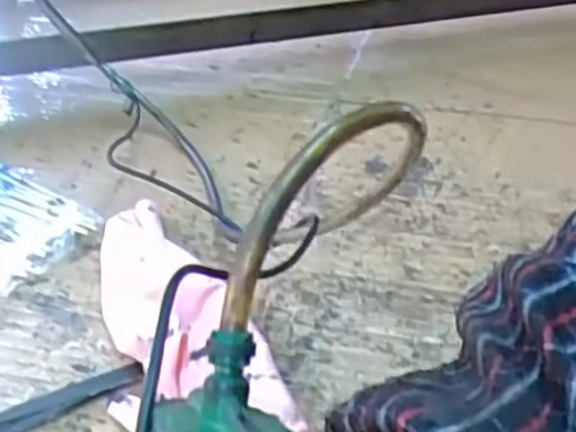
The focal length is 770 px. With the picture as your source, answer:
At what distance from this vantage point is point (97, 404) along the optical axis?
1.116ft

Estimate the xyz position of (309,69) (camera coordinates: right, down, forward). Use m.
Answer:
(0.018, -0.120, 0.631)

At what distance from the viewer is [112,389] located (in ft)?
1.131

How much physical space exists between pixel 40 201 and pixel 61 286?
69mm

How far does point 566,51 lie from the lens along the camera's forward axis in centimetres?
68.0

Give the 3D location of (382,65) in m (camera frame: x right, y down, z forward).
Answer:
(0.079, -0.126, 0.646)

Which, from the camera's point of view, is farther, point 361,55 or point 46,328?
point 361,55

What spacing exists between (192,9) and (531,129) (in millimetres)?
432

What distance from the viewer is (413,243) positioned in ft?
1.427

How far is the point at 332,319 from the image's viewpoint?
1.264 feet

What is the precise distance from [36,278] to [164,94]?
0.229 m

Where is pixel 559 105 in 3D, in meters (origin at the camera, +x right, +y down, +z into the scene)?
(0.203, -0.082, 0.579)

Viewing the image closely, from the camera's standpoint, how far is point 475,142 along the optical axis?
1.752 ft

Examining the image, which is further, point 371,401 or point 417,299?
point 417,299

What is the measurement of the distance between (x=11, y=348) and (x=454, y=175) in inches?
11.19

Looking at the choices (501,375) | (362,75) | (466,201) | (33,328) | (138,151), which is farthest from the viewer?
(362,75)

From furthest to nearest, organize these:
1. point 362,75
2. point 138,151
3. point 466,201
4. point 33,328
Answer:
point 362,75 > point 138,151 > point 466,201 > point 33,328

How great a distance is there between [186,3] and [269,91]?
28.7cm

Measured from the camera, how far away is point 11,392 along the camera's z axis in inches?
13.65

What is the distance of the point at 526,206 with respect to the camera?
1.529 feet

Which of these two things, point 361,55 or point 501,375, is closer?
point 501,375

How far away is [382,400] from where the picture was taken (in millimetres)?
232

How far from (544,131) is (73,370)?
1.184ft
